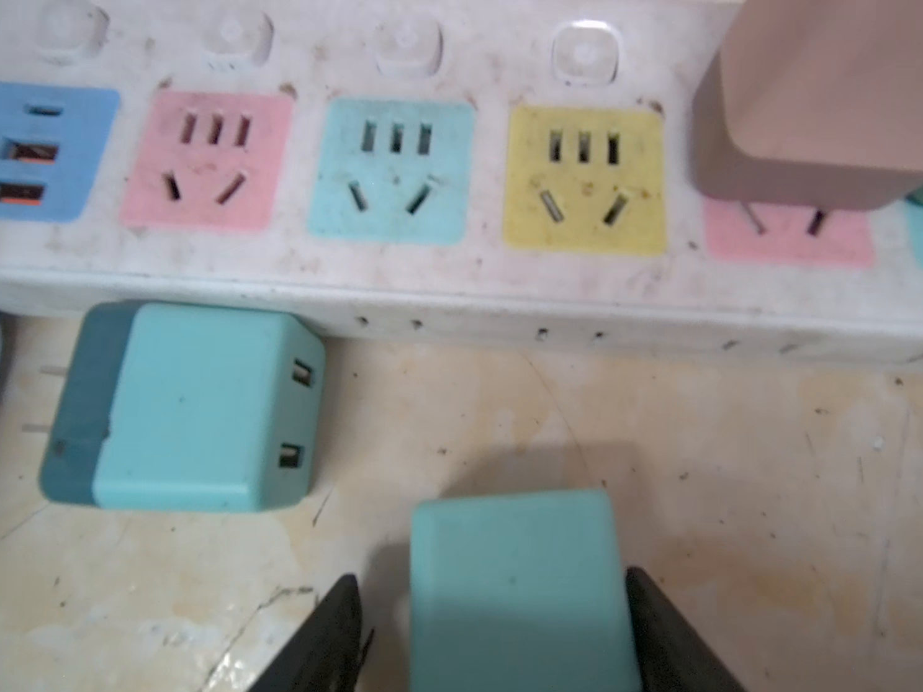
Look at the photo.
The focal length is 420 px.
To nudge the teal plug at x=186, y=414 with the gripper, which way should the gripper head, right or left, from the camera's view?
Left.
If you spun the picture half a turn, which of the white power strip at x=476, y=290 or the teal plug would sit lower in the frame?
The white power strip.
Starting your eye at the white power strip in the image and moving it to the teal plug, does your gaze move left or right?
Left.
If y coordinates were measured upward from the bottom edge of the photo, which of the teal plug or the white power strip would have the smaller y?
The teal plug.
